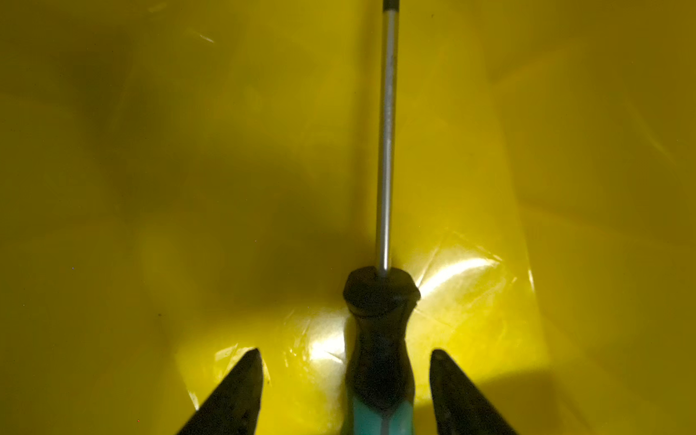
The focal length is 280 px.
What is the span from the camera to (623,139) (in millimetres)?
65

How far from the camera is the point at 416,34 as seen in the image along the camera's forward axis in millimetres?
106

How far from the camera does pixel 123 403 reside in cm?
10.2

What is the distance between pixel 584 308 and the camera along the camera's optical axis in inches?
3.72

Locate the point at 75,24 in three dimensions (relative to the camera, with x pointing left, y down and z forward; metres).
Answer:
(0.097, -0.064, 0.100)

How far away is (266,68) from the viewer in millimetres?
110

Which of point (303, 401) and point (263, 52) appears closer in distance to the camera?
point (263, 52)

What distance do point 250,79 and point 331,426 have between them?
147 millimetres

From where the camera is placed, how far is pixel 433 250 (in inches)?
4.72

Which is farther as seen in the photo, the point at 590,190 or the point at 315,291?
the point at 315,291

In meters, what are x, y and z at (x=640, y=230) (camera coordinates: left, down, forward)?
(-0.071, 0.003, 0.068)

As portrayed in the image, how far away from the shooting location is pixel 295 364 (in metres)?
0.129

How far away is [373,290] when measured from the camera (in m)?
0.099

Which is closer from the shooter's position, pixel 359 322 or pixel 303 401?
pixel 359 322

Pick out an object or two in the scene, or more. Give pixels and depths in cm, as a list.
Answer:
- glossy yellow bin (126,189): 11.7 cm

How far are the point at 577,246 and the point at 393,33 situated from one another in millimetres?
89

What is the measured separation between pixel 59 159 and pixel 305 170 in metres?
0.086

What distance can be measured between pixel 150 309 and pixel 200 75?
94mm
